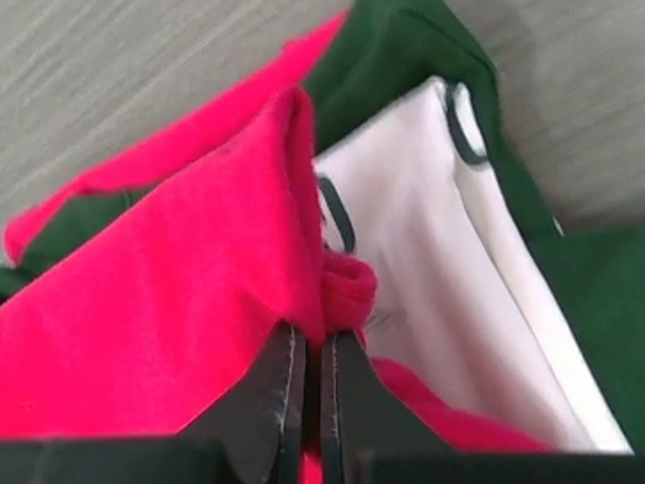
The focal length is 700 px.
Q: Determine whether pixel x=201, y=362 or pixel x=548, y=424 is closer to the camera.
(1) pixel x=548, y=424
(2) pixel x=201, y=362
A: 2
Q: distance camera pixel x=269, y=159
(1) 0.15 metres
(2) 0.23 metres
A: 1
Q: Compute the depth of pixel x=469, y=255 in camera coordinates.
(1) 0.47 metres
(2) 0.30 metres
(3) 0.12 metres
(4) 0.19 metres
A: 4
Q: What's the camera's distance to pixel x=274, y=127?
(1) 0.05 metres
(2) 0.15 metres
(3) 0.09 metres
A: 2
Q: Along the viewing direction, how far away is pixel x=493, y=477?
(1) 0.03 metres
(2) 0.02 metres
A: 1
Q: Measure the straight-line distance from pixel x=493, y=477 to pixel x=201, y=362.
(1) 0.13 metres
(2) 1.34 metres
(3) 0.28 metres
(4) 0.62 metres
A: 1
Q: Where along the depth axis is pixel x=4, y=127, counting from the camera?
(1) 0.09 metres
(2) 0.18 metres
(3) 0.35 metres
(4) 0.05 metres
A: 3
